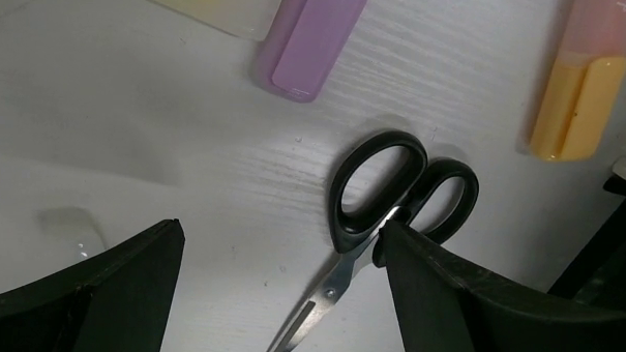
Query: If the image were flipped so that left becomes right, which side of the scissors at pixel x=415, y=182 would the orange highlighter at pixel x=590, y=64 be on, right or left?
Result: left
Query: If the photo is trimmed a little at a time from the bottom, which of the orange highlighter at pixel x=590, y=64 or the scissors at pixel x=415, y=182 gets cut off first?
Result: the scissors
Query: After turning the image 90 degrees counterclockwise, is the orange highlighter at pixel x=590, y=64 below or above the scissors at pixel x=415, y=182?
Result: above
